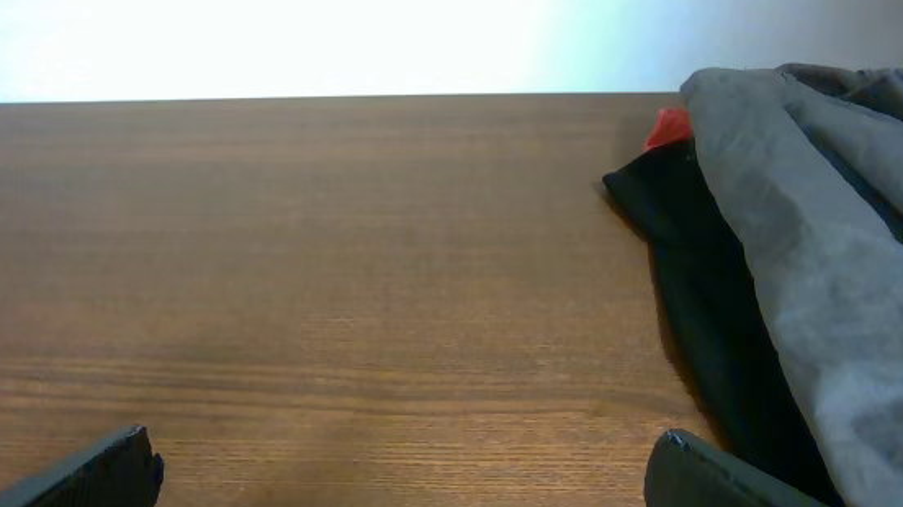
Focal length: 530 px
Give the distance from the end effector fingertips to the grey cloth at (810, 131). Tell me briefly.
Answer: Looks like 36.7cm.
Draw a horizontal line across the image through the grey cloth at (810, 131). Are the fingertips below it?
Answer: Yes.
